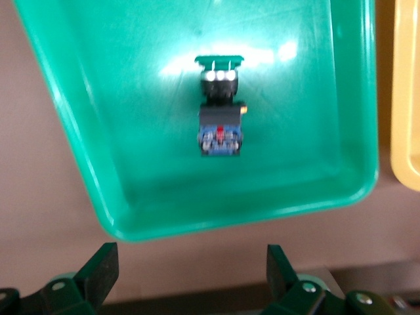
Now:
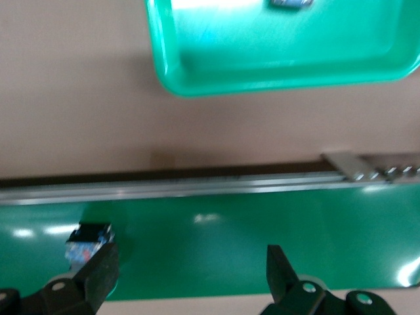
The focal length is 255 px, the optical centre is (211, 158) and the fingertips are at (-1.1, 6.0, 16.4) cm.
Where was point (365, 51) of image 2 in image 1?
[314, 174]
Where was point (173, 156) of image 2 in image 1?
[138, 287]
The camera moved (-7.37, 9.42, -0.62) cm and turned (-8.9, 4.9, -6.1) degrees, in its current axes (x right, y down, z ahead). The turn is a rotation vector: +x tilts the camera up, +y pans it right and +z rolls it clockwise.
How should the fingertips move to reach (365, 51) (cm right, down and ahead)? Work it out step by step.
Match in image 1: (314, 174)
Lens distortion: small
Corrected for the turn = (314, 174) rotated by (8.9, -4.9, 6.1) degrees = (289, 144)
Disparity in y = 144 - 51 = 93 px
Pixels from centre = 144 - 158 = -14 px
Depth = (focal length * move down - pixels from centre * move ahead) / disparity = (255 * 9.42 - (-14) * (-0.62)) / 93 = (2402.1 - 8.68) / 93 = 2393.42 / 93 = 25.7 cm
Right of the camera: about 15.7 cm
Down from the camera: about -11.0 cm
Offset = (right, down, depth) - fingertips = (15.7, -11.0, 25.7) - (-1.1, 6.0, 16.4) = (16.8, -17.0, 9.3) cm
Between the fingers? no
